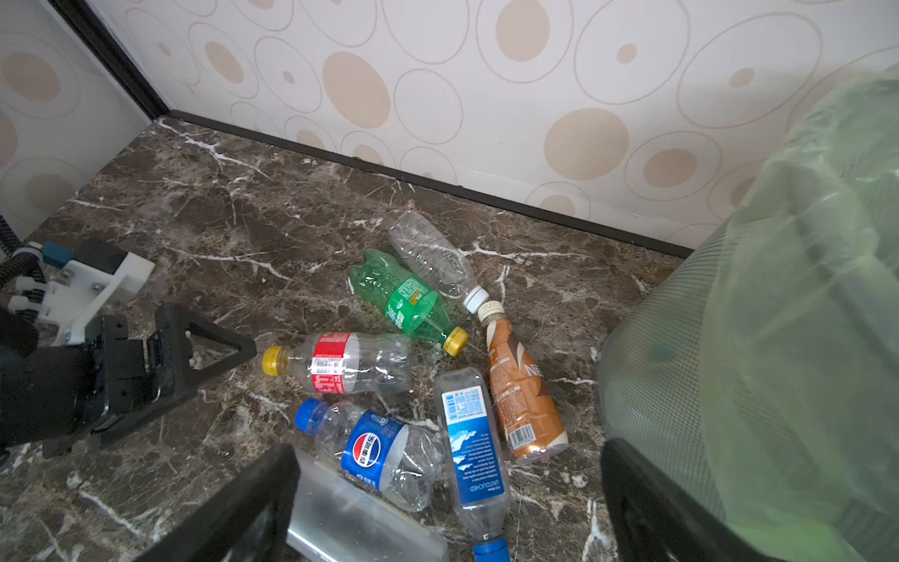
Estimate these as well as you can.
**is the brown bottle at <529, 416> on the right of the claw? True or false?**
true

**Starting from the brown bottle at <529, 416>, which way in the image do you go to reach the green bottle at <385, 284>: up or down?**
up

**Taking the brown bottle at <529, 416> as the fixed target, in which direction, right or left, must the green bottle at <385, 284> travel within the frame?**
right

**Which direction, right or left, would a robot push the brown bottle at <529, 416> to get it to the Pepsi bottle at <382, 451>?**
left

